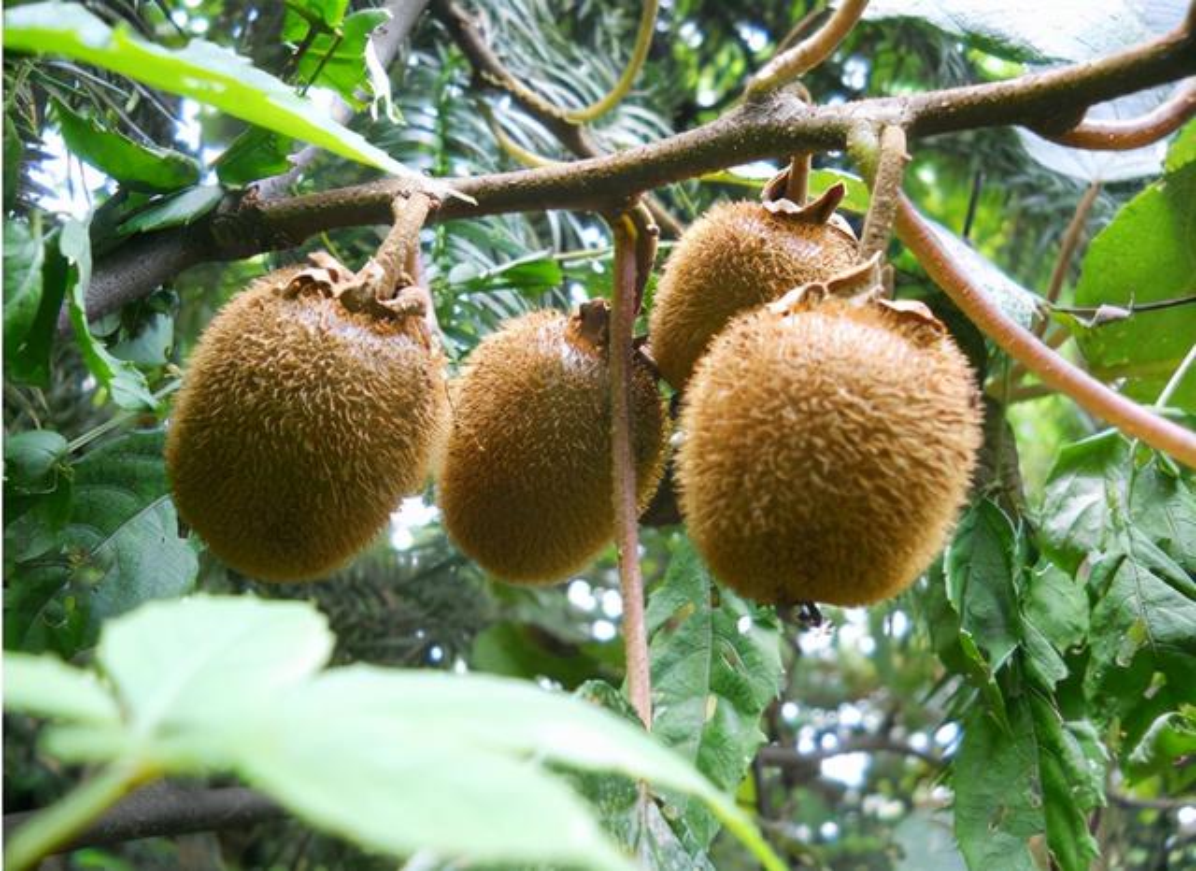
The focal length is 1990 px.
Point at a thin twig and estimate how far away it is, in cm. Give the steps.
Position in the image: (626, 464)
Edges: (619, 217), (645, 726)
Apparent size = √((645 - 619)² + (726 - 217)²) = 510 px
Real size ≈ 9.7 cm
Distance from the camera = focal length × real size / apparent size = 1990 × 9.7 / 510 = 37.8 cm
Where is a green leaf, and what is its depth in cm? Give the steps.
Position in the image: (711, 673)
Edges: (684, 539), (714, 834)
Apparent size = √((714 - 684)² + (834 - 539)²) = 297 px
Real size ≈ 6.2 cm
Distance from the camera = focal length × real size / apparent size = 1990 × 6.2 / 297 = 41.5 cm
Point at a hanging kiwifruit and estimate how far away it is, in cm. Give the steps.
Position in the image: (305, 419)
Edges: (230, 565), (376, 270)
Apparent size = √((376 - 230)² + (565 - 270)²) = 329 px
Real size ≈ 6.0 cm
Distance from the camera = focal length × real size / apparent size = 1990 × 6.0 / 329 = 36.3 cm
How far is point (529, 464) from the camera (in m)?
0.397
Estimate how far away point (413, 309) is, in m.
0.381
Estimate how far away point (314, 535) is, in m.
0.364
